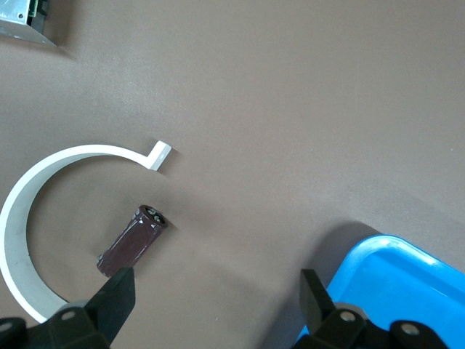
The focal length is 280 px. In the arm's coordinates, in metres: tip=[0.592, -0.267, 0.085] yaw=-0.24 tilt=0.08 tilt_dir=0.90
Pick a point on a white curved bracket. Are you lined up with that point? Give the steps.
White curved bracket: at (39, 301)
Going straight down, the gripper lands at: (220, 244)
Gap right in the image ~ -0.154 m
Gap up in the image ~ -0.042 m
Image right, in the arm's axes = (cos(yaw), sin(yaw)) = (cos(-0.24), sin(-0.24)) = (0.971, -0.238)
Image up, in the arm's axes = (-sin(yaw), cos(yaw)) = (0.238, 0.971)
Move = gap right * image right + gap up * image up = -0.154 * (0.971, -0.238) + (-0.042) * (0.238, 0.971) = (-0.160, -0.004) m
Goal = tip + move = (0.592, -0.267) + (-0.160, -0.004) = (0.432, -0.271) m
Distance to move = sqrt((-0.160)**2 + (-0.004)**2) = 0.160 m
Lined up (within 0.02 m)? 0.160 >= 0.02, so no
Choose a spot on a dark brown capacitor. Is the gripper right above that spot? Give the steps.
Dark brown capacitor: at (147, 225)
Going straight down, the gripper lands at: (220, 244)
Gap right in the image ~ -0.056 m
Gap up in the image ~ 0.024 m
Image right, in the arm's axes = (cos(yaw), sin(yaw)) = (cos(-0.24), sin(-0.24)) = (0.971, -0.238)
Image up, in the arm's axes = (-sin(yaw), cos(yaw)) = (0.238, 0.971)
Move = gap right * image right + gap up * image up = -0.056 * (0.971, -0.238) + 0.024 * (0.238, 0.971) = (-0.049, 0.037) m
Goal = tip + move = (0.592, -0.267) + (-0.049, 0.037) = (0.543, -0.230) m
Distance to move = sqrt((-0.049)**2 + 0.037**2) = 0.061 m
Lined up (within 0.02 m)? 0.061 >= 0.02, so no
